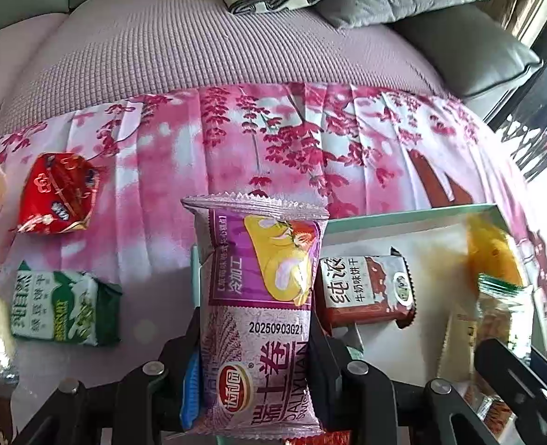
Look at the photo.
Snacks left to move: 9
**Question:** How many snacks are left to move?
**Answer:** There are 9 snacks left to move.

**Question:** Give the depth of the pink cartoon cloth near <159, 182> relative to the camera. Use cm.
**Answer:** roughly 20 centimeters

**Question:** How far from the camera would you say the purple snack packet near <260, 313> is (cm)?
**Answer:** roughly 9 centimeters

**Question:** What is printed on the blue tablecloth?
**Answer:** The cloth is pink, with flowers

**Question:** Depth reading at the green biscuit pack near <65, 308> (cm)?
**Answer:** roughly 12 centimeters

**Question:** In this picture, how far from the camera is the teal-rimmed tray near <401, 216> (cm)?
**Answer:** roughly 19 centimeters

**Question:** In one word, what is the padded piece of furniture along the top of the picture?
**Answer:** sofa

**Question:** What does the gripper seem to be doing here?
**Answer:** moving packaged snacks

